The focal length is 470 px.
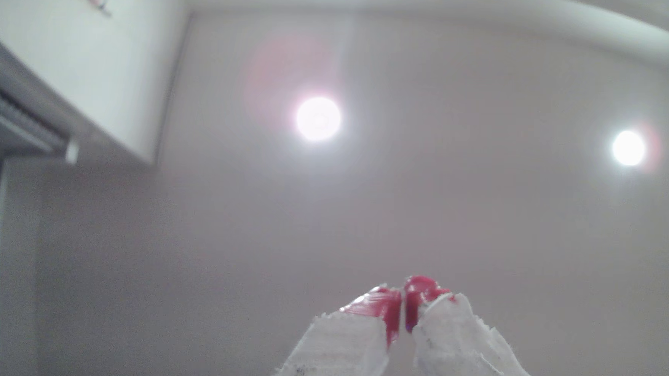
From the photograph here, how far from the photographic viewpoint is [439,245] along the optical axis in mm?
814

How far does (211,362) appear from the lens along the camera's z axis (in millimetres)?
782

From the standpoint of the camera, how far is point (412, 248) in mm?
814

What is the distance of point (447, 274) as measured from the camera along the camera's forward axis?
80.4cm
